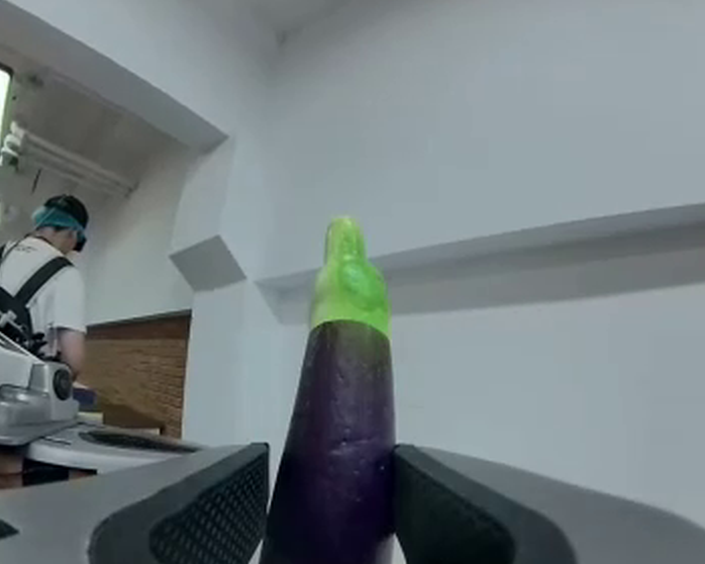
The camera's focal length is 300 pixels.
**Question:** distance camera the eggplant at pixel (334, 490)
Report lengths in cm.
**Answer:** Close to 8.7 cm.

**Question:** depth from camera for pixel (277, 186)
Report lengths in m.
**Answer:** Roughly 1.331 m from the viewpoint.

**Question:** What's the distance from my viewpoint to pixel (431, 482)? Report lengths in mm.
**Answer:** About 78 mm from the camera.

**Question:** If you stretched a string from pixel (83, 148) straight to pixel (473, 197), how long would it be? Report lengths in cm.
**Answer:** Best guess: 419.3 cm.

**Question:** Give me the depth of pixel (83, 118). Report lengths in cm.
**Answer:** It's about 230.9 cm away.

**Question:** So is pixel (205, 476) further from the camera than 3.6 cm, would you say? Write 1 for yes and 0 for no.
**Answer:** 1

